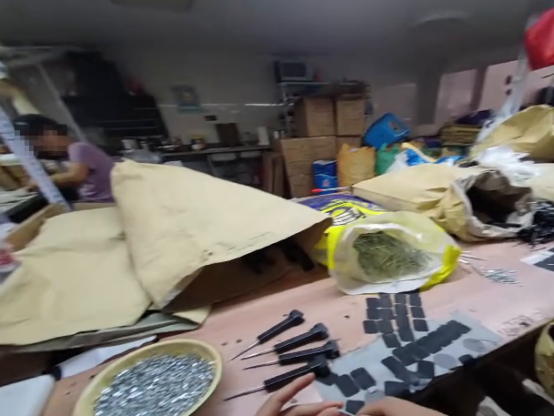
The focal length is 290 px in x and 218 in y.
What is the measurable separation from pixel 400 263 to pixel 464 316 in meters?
0.23

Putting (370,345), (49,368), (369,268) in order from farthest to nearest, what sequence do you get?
(369,268), (49,368), (370,345)

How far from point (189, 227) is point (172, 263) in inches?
5.57

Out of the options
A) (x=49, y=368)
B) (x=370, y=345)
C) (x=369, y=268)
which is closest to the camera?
(x=370, y=345)

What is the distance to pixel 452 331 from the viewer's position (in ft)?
1.40

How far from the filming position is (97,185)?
199.4cm

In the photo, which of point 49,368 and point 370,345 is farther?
point 49,368

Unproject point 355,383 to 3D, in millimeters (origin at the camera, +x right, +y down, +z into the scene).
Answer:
(111, 339, 356)

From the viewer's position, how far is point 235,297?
24.86 inches

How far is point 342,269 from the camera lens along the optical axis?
62.7cm

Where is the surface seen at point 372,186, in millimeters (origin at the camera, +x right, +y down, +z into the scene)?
(356, -106, 1042)

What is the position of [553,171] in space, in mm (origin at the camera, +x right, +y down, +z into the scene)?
(1080, -198, 991)

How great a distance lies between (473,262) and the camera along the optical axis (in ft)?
2.12

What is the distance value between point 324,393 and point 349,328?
155 millimetres

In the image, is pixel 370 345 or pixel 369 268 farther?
pixel 369 268

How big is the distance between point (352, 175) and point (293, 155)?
642mm

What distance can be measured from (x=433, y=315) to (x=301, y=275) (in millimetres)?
339

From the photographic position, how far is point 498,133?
132.7cm

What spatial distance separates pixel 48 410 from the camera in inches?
16.02

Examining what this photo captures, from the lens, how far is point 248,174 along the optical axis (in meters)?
4.30

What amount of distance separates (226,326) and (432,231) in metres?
0.54

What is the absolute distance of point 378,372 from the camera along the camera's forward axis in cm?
36.7
